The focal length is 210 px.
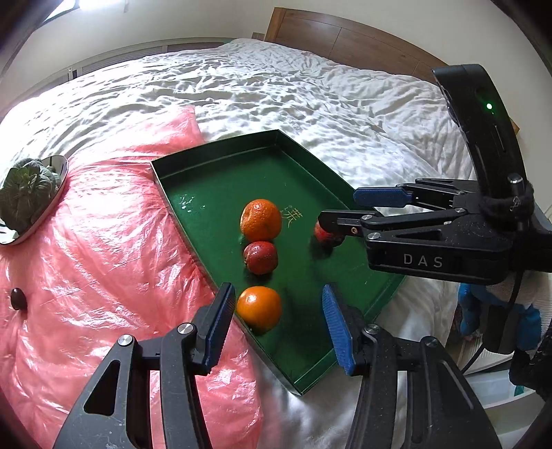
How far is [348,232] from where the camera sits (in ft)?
0.453

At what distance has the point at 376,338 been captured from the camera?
0.067 m

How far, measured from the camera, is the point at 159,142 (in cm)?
26.8

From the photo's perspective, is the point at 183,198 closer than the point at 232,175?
Yes

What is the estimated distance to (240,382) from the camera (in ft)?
0.399

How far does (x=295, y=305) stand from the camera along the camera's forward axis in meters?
0.193

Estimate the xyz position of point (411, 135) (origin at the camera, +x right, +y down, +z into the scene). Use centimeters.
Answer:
(44.8, -32.5, 55.2)

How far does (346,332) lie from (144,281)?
16.7 centimetres

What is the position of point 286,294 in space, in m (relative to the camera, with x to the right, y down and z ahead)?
(0.009, 0.059, 0.198)

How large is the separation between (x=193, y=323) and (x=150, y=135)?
32.2 centimetres

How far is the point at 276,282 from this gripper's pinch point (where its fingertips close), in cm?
7.3

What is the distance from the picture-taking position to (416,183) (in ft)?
0.553

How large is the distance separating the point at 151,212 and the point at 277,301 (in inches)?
6.50

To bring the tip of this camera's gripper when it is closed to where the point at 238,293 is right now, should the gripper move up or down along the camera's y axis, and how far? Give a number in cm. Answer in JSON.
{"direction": "down", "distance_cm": 2.0}

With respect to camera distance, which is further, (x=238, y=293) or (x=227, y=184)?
(x=227, y=184)

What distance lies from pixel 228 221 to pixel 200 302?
9.9 centimetres

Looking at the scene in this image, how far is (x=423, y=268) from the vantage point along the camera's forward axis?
8.2cm

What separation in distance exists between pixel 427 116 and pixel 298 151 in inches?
25.15

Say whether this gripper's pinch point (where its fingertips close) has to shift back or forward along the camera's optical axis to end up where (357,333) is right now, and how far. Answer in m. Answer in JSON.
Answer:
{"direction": "back", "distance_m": 0.058}

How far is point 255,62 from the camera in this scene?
82.6 cm

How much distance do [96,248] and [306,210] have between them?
0.254m

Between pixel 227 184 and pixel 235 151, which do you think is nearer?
pixel 227 184

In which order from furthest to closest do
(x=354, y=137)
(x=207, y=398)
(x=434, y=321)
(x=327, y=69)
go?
(x=327, y=69), (x=354, y=137), (x=434, y=321), (x=207, y=398)

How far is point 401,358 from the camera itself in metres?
0.057

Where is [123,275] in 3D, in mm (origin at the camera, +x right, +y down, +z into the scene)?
(-140, 38, 152)

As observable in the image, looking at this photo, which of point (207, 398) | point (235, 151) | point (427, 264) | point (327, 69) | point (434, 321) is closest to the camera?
point (427, 264)

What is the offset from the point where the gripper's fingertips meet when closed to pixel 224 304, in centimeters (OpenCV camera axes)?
(-2.6, 0.0, -3.2)
